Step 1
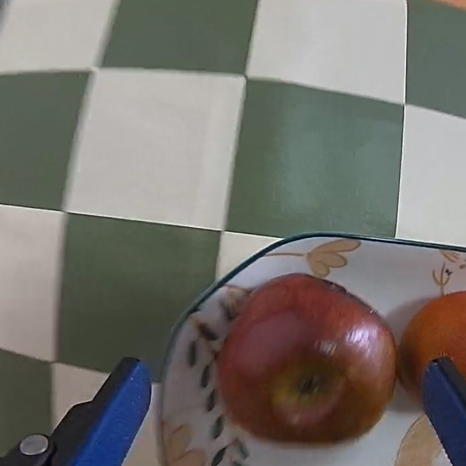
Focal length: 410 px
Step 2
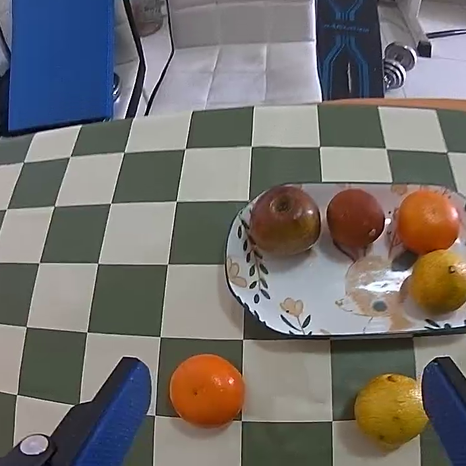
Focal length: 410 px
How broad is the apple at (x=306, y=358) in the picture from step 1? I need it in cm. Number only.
5.8

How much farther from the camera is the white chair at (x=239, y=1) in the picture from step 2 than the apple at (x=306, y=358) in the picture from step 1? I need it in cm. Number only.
78.0

